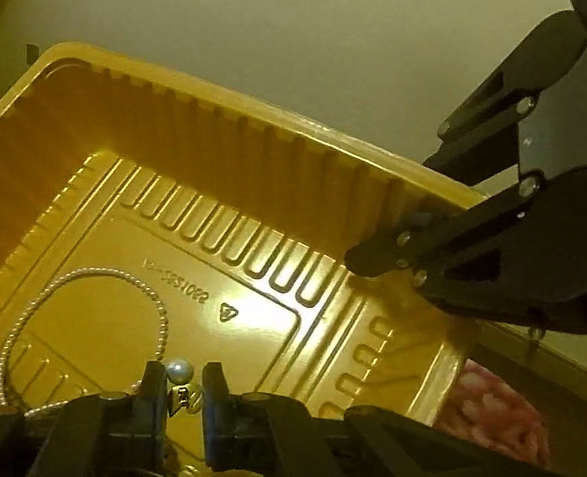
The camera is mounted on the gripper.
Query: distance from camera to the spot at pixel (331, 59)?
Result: approximately 46.0 inches
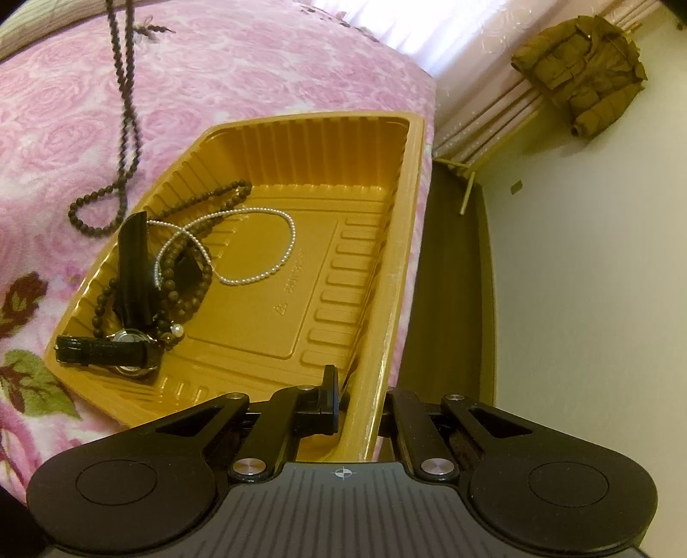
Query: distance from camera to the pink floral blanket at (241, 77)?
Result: approximately 16.7 inches
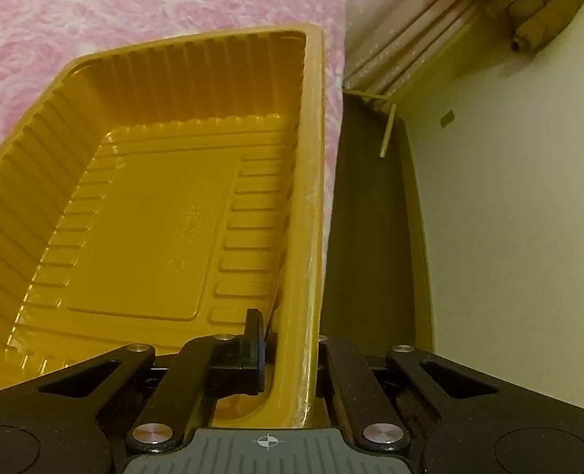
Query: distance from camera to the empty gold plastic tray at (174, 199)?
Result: approximately 8.7 inches
